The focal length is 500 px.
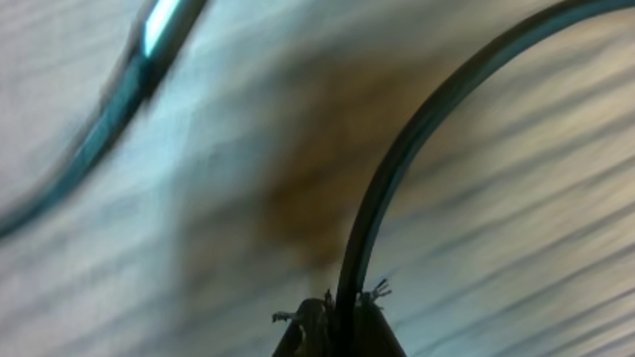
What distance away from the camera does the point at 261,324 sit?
0.12 meters

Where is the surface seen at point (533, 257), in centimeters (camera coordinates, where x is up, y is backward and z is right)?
(-1.8, -11.1, 5.0)

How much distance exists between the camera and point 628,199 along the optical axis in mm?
108

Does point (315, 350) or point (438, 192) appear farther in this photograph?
point (438, 192)

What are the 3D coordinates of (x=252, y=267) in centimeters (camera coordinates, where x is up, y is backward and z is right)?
(-1.9, -11.2, -1.4)

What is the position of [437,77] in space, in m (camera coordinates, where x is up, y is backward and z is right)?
(0.022, -0.103, 0.026)

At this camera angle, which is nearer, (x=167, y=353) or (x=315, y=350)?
(x=315, y=350)

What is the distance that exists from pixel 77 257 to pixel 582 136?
113 mm

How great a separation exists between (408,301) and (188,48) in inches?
2.88

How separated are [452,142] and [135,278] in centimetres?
7.5

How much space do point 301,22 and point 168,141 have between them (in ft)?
0.12

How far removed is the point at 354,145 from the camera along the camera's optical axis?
106mm

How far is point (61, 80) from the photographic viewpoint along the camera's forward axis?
10.3cm

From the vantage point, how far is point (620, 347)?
0.12 metres

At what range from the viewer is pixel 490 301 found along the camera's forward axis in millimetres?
114

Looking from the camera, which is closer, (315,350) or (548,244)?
(315,350)

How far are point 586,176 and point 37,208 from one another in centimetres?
12.0

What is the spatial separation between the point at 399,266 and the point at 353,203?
0.059ft

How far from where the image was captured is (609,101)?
0.340ft

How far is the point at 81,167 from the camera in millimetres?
107

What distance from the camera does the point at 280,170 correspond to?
0.11 meters
